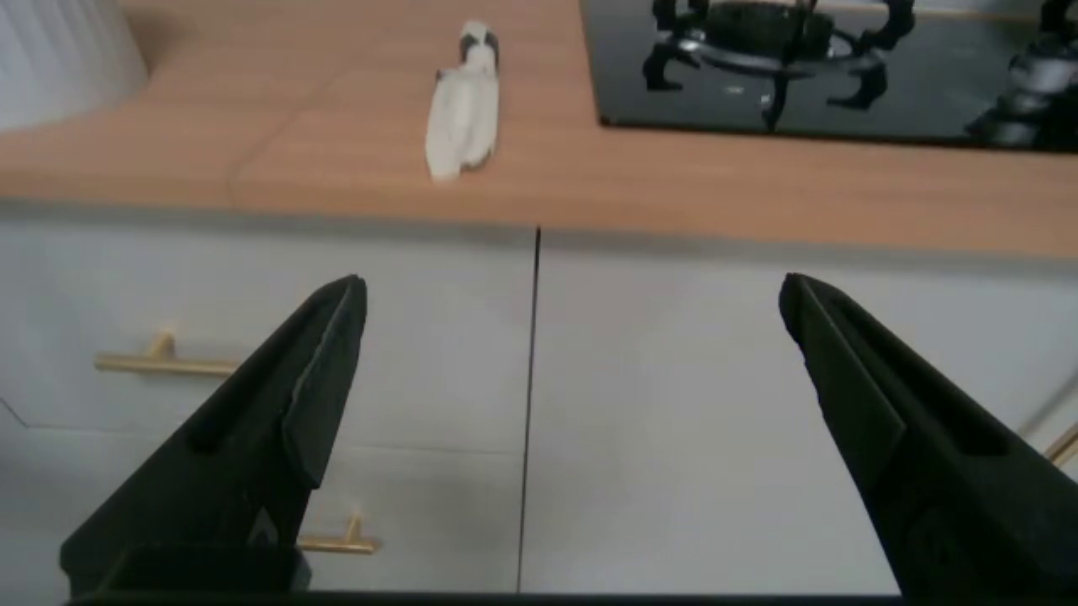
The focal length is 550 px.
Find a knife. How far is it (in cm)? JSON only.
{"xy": [462, 106], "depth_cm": 30.2}
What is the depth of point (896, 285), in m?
0.33
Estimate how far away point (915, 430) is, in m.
0.08
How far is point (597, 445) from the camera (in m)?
0.46
